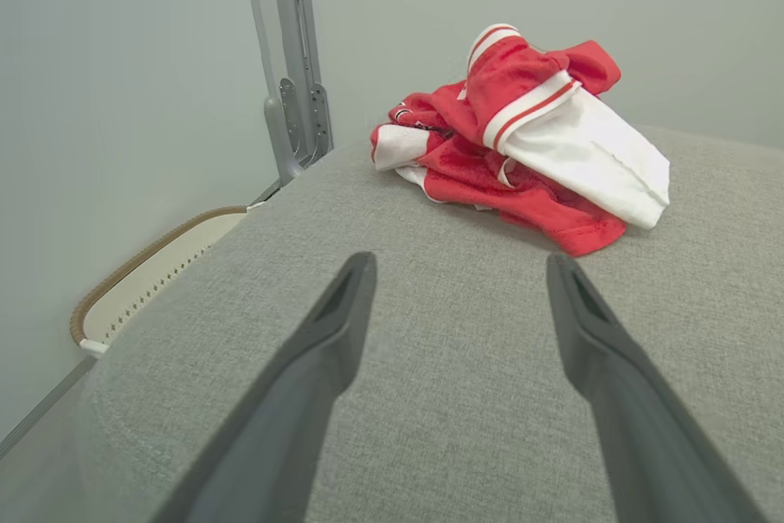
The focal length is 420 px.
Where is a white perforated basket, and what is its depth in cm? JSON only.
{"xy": [115, 301], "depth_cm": 53.5}
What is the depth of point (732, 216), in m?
0.31
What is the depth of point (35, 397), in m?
0.47
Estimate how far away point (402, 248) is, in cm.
27.7
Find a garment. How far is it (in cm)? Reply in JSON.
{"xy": [507, 143], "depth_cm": 26.5}
